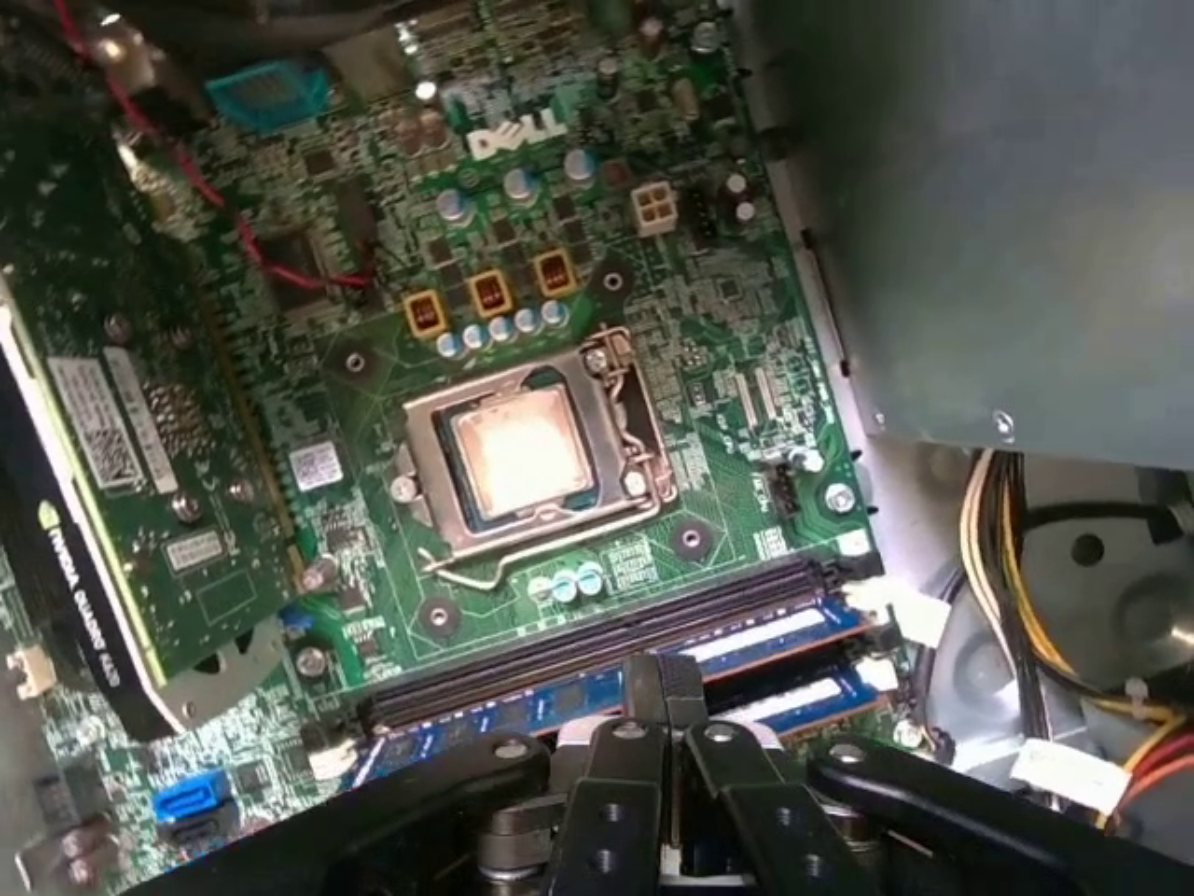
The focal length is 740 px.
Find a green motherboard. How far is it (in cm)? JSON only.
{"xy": [536, 288], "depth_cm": 20.3}
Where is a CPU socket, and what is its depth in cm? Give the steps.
Position in the image: (532, 458)
Edge pixels: (410, 509), (655, 420)
Size in pixels = sqrt((655 - 410)^2 + (509 - 420)^2) = 261 px
Real size ≈ 7.3 cm
Depth = focal length * real size / size in pixels = 740 * 7.3 / 261 = 20.7 cm
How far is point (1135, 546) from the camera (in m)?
0.221
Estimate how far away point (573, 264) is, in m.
0.203
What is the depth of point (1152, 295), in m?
0.096
